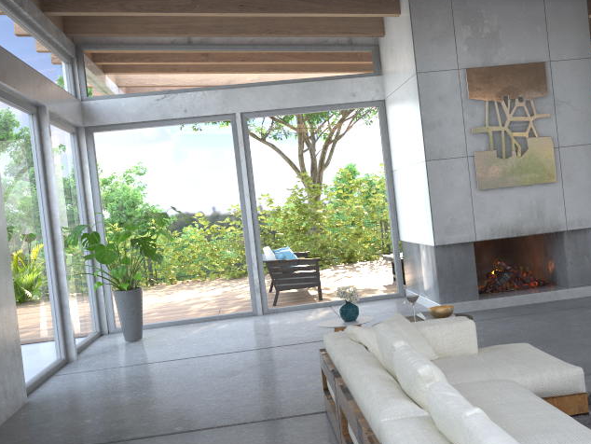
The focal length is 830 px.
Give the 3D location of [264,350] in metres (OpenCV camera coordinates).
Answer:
(-0.30, 1.25, 8.13)

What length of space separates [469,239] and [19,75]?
16.0 ft

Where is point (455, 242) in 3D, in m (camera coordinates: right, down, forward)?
(1.77, 0.22, 9.03)

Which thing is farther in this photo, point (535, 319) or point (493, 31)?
point (493, 31)

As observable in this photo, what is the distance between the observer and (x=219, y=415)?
5.65m

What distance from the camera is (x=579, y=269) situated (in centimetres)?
925

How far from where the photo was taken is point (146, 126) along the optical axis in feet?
35.9

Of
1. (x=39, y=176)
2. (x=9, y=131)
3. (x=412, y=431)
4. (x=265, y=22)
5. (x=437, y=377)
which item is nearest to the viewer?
(x=412, y=431)

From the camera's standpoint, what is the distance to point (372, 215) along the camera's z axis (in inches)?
439

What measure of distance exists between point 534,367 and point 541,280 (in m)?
5.34

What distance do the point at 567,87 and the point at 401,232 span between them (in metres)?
2.98

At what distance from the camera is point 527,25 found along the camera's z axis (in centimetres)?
906

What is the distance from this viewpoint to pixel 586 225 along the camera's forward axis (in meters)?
9.12

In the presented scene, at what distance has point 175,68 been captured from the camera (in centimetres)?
1098

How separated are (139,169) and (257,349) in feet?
12.2

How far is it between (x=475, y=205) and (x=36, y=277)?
4616 millimetres

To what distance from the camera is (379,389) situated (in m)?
3.48

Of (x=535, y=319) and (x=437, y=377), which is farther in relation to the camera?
(x=535, y=319)

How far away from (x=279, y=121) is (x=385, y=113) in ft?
4.73

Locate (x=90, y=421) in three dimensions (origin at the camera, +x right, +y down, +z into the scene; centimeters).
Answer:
(-144, 141, 598)

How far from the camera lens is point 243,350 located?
8.27 meters

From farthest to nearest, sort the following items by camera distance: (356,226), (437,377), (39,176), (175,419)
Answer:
1. (356,226)
2. (39,176)
3. (175,419)
4. (437,377)

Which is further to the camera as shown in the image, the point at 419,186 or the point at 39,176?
the point at 419,186
